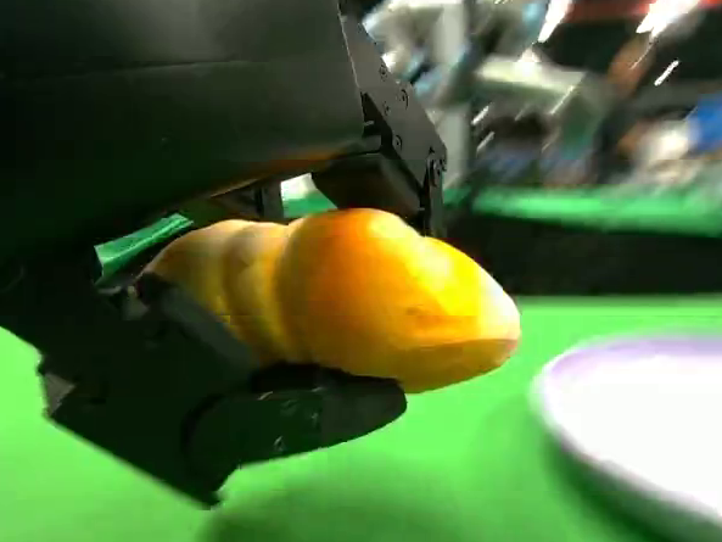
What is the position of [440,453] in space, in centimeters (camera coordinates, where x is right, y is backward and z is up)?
(3.4, -20.3, -7.8)

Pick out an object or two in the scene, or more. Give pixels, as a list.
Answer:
- bread (354,295)

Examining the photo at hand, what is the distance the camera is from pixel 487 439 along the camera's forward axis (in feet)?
0.70

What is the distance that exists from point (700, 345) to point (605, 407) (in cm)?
10.1

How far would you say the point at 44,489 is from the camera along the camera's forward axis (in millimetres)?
197

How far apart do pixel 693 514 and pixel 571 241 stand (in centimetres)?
75.9

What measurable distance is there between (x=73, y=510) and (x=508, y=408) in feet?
0.64

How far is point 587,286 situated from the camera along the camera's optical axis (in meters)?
0.79

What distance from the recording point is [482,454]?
0.653 ft

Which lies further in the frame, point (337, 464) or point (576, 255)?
point (576, 255)

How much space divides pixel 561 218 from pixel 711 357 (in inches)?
24.31

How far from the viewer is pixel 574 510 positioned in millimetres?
158

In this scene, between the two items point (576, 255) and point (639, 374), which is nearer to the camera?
point (639, 374)

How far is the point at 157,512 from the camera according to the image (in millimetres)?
175

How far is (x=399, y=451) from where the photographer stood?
0.21 m

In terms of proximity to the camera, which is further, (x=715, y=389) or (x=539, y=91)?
(x=539, y=91)

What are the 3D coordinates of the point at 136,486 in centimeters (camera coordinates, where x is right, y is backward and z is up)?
(-9.1, -19.3, -8.8)

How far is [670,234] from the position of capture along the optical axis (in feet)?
2.57
